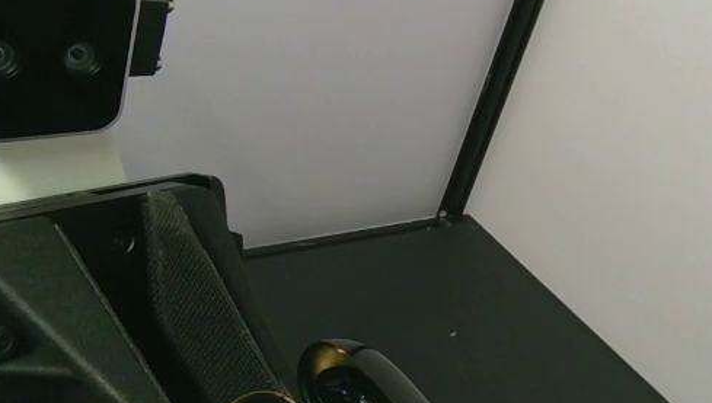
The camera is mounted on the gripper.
| further back: point [527, 301] or point [8, 42] | point [527, 301] |
| distance between point [321, 160] and point [92, 56] | 68.7 cm |
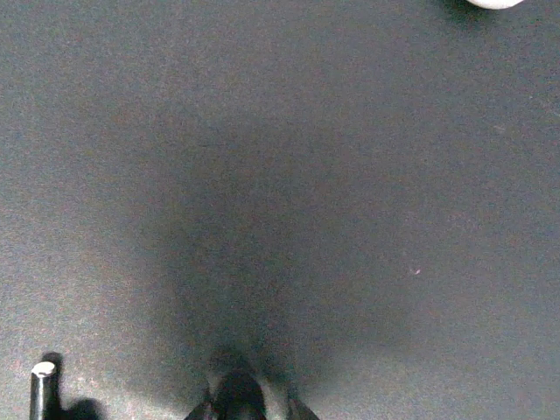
| distance between point [0, 116] and point [453, 56] | 12.3 cm |
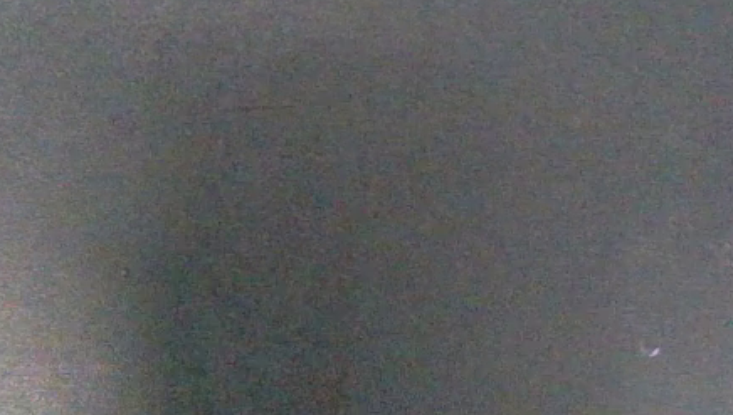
| distance between point [200, 185] and point [558, 27] | 5.5 cm |
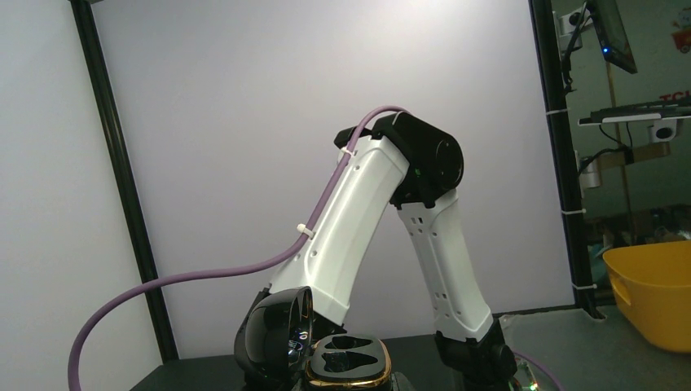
| distance between point [221, 334] and point [463, 218] | 66.7 cm |
